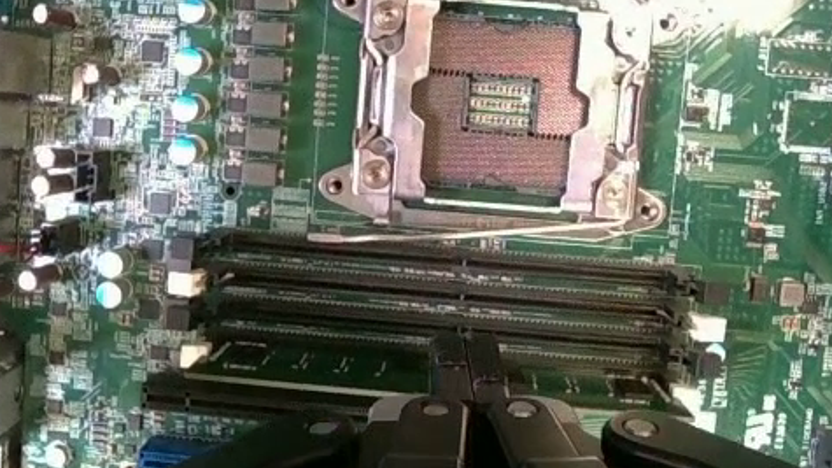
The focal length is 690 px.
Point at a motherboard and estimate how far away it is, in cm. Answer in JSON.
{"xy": [768, 114], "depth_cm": 20.1}
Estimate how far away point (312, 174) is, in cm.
20.8
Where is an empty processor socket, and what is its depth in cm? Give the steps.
Location: (496, 102)
Endpoints: (362, 88), (643, 106)
Apparent size = sqrt((643 - 362)^2 + (106 - 88)^2) = 282 px
True size ≈ 8.1 cm
Distance = focal length * true size / apparent size = 690 * 8.1 / 282 = 19.8 cm
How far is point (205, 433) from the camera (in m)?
0.21
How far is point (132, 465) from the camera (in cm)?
21.7
